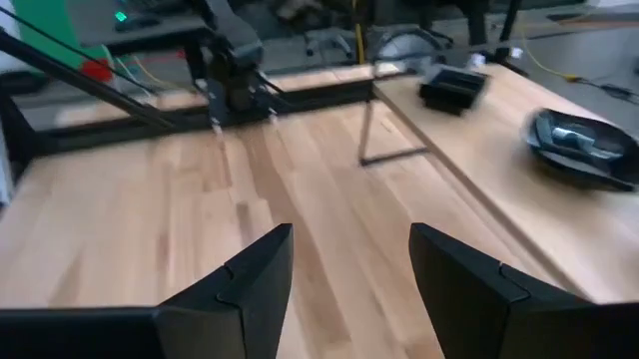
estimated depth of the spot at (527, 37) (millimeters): 3268
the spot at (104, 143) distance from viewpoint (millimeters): 566
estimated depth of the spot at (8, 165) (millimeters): 500
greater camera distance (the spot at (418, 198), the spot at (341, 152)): spot at (341, 152)
